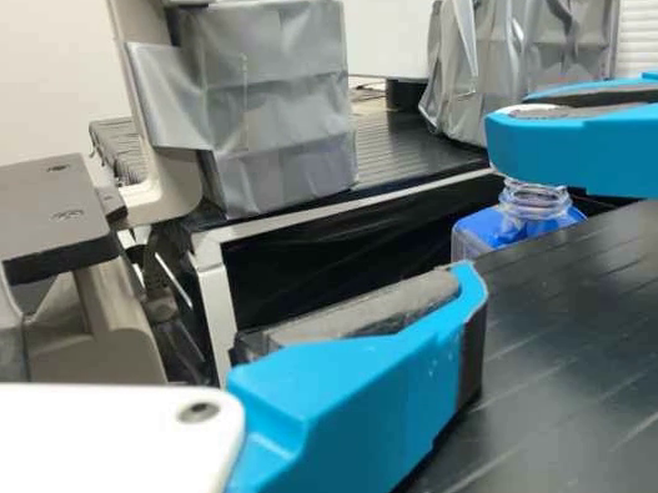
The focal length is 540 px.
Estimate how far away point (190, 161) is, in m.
0.299
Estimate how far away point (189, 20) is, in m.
0.271
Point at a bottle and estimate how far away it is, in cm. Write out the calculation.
Pixel: (530, 211)
Endpoints: (452, 231), (567, 192)
Apparent size = √((567 - 452)² + (231 - 192)²) = 121 px
True size ≈ 7.0 cm
Depth = focal length · true size / apparent size = 540 · 7.0 / 121 = 31.2 cm
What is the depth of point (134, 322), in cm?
28.2
